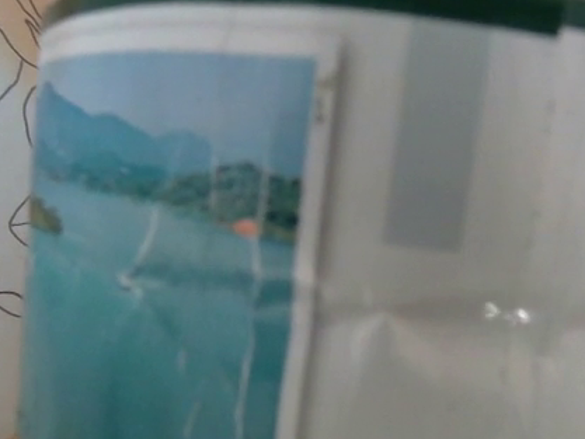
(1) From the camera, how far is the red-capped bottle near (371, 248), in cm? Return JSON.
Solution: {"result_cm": 4.7}
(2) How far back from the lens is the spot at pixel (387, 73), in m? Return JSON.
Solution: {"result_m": 0.045}
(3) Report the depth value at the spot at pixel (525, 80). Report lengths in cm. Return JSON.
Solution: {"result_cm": 4.5}
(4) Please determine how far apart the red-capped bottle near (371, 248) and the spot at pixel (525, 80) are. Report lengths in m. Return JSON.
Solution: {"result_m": 0.019}
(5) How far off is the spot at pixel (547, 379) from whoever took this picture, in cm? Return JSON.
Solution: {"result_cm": 4.8}
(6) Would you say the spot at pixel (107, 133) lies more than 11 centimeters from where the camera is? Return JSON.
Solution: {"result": false}
